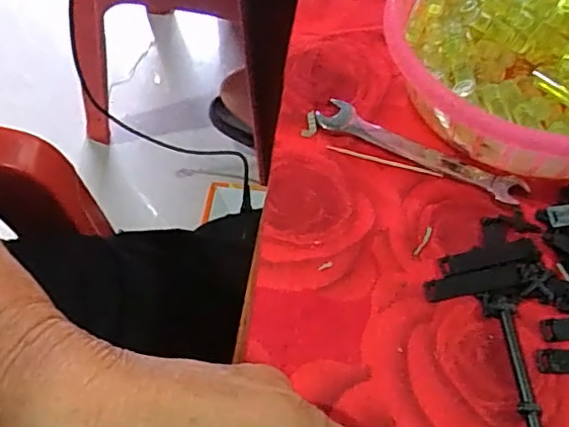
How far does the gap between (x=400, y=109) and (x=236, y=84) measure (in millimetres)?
564

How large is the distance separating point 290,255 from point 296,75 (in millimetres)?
120

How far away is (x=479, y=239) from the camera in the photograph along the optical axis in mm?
289

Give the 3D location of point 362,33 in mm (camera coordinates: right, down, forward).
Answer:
(49, -113, 368)

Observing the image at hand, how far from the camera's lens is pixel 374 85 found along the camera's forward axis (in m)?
0.343

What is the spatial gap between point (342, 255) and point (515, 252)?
8.3 centimetres

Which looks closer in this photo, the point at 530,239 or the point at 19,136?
the point at 530,239

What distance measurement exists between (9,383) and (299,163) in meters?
0.190

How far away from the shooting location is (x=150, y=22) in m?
1.119

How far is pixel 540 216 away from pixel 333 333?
0.124 m

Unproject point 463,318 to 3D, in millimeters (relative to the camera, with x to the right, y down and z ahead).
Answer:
(82, 48, 269)

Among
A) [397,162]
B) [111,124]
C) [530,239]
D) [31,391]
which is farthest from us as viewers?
[111,124]

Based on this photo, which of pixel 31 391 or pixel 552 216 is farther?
pixel 552 216

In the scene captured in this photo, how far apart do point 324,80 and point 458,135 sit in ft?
0.289

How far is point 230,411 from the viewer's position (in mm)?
171

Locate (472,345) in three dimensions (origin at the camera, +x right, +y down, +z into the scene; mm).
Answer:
(84, 59, 262)

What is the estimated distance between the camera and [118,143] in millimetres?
945

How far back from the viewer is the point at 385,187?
1.008 ft

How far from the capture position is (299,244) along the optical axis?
0.287 metres

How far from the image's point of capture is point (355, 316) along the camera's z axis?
0.882 ft

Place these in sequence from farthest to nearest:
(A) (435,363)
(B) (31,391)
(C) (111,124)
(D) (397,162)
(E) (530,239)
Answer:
(C) (111,124) → (D) (397,162) → (E) (530,239) → (A) (435,363) → (B) (31,391)

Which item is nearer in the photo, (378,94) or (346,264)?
(346,264)

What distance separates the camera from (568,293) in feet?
0.892
